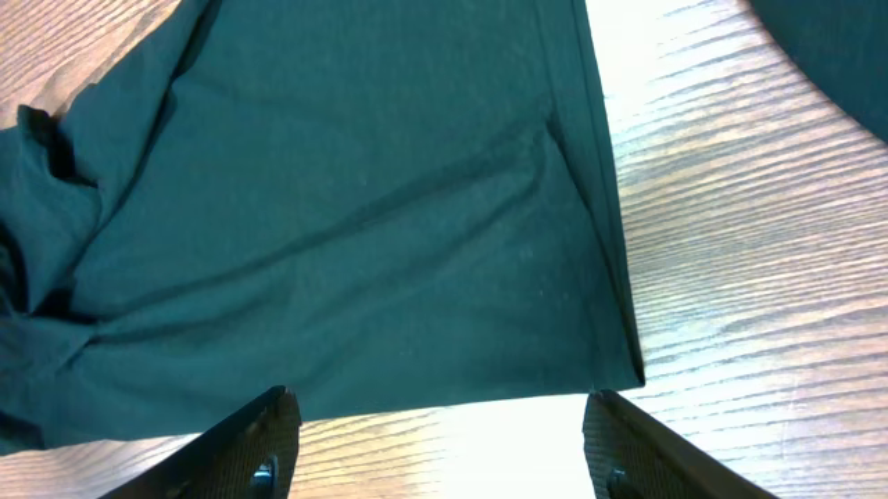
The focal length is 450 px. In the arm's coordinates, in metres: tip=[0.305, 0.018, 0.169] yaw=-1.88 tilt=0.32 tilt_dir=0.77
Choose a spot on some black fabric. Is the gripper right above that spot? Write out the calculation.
Black fabric: pixel (830, 32)
Where the gripper would land: (528, 226)
Error right in the picture ~ 0.123 m
Error up in the picture ~ 0.096 m
Picture right, in the arm's axes = (cos(yaw), sin(yaw)) = (cos(-1.88), sin(-1.88)) = (-0.304, -0.953)
Picture up, in the arm's axes = (-sin(yaw), cos(yaw)) = (0.953, -0.304)
Move = error right * picture right + error up * picture up = 0.123 * (-0.304, -0.953) + 0.096 * (0.953, -0.304) = (0.054, -0.146) m
New position = tip + move = (0.305, 0.018) + (0.054, -0.146) = (0.359, -0.128) m
Distance to move = sqrt(0.054**2 + (-0.146)**2) = 0.156 m
Lined up (within 0.02 m)? 0.156 >= 0.02, so no
